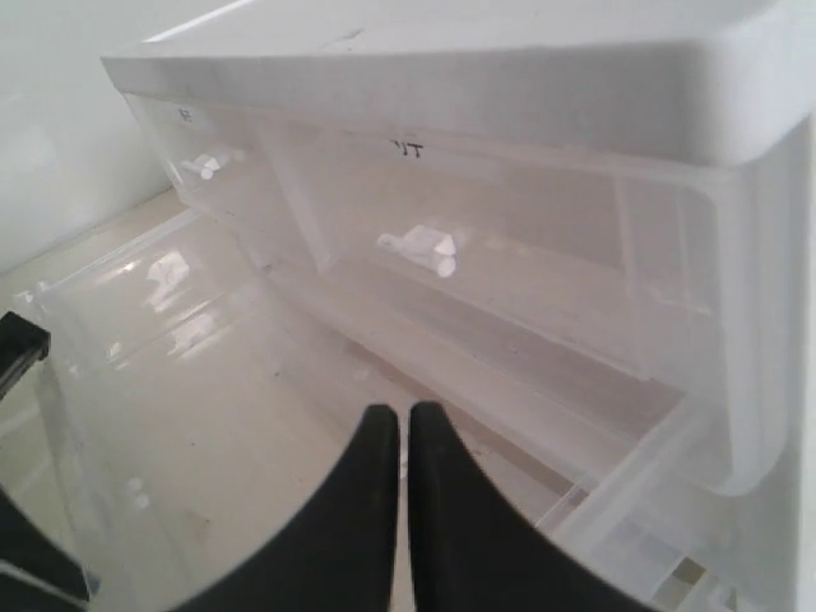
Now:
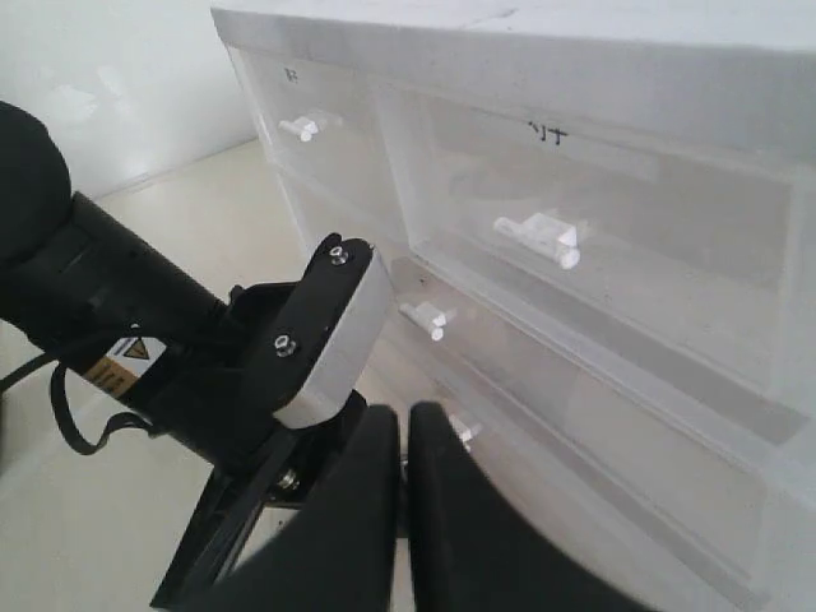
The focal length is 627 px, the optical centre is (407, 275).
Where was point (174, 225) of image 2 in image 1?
[113, 277]
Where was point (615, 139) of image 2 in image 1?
[461, 147]
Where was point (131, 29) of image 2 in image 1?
[49, 85]
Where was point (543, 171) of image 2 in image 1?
[414, 184]
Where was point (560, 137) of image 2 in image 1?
[418, 149]
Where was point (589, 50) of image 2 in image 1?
[416, 64]
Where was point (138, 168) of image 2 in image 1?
[73, 224]
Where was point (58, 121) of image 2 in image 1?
out of view
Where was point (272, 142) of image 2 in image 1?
[183, 183]
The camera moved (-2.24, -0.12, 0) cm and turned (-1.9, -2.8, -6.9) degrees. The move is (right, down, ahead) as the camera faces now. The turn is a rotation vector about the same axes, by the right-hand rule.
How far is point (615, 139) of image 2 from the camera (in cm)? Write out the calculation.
Same point in image 1: (461, 147)
Lens distortion: small
Without the rotation = (461, 147) rotated by (1.9, 2.8, 6.9) degrees = (509, 134)
Parallax in x = 509 - 615 = -106 px
Pixels from centre = 509 - 407 = 102 px
Depth = (focal length · move right - pixels from centre · move ahead) / parallax = (627 · (-2.24) - 102 · 0) / (-106) = (-1404.48 - 0) / (-106) = -1404.48 / (-106) = 13.2 cm
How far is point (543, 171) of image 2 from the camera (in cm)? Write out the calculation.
Same point in image 1: (414, 184)
Lens distortion: small
Without the rotation = (414, 184) rotated by (1.9, 2.8, 6.9) degrees = (457, 166)
Parallax in x = 457 - 543 = -86 px
Pixels from centre = 457 - 407 = 50 px
Depth = (focal length · move right - pixels from centre · move ahead) / parallax = (627 · (-2.24) - 50 · 0) / (-86) = (-1404.48 - 0) / (-86) = -1404.48 / (-86) = 16.3 cm
